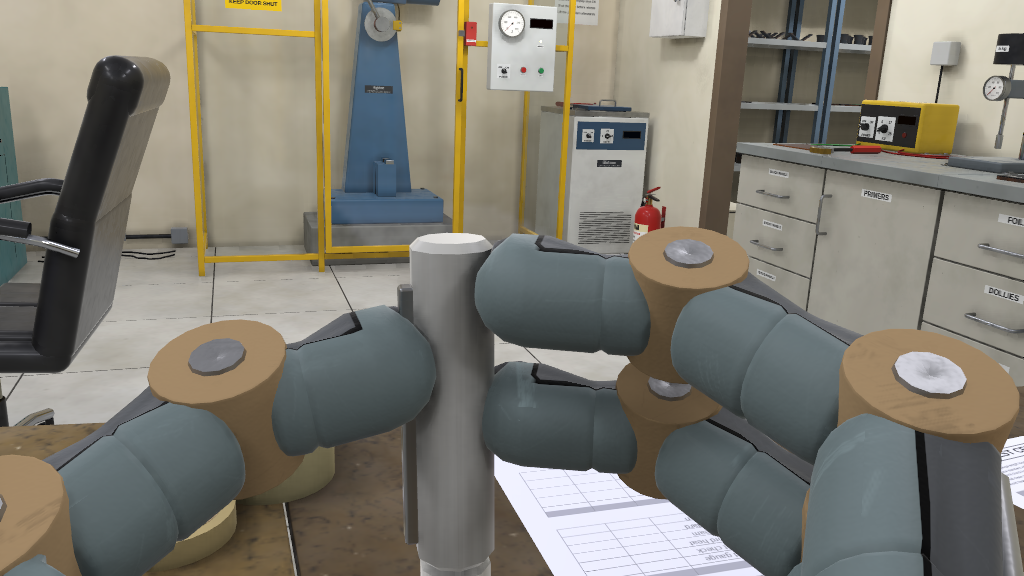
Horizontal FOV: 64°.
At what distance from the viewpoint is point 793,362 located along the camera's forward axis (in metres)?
0.079

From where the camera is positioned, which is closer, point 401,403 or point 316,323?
point 401,403

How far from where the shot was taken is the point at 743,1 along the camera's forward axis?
4.148 m

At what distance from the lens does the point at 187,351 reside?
0.095 meters

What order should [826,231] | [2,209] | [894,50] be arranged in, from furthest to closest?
[2,209]
[894,50]
[826,231]

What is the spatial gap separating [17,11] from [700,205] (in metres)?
3.731

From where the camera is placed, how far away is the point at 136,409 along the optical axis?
0.294 ft

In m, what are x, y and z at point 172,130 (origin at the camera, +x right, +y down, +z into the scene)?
(-1.917, -0.889, 4.622)

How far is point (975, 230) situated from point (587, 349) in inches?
90.50

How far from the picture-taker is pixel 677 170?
15.357 ft

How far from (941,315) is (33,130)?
14.531ft

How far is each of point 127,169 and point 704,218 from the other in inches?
124.41

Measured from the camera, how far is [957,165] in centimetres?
235.1

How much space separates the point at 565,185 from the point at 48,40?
2902 mm

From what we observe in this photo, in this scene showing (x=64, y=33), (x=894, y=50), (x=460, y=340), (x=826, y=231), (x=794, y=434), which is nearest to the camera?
(x=794, y=434)

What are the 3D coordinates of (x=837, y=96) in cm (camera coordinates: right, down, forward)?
(237.7, -139.8, 597.8)

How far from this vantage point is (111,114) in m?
1.656

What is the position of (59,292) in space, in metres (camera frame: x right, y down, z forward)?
(-0.946, 0.009, 1.711)

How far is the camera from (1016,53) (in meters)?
2.209

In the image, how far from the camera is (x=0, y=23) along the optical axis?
4235mm

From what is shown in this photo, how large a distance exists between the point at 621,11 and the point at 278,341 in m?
5.508

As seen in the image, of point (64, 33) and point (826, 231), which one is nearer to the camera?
point (826, 231)
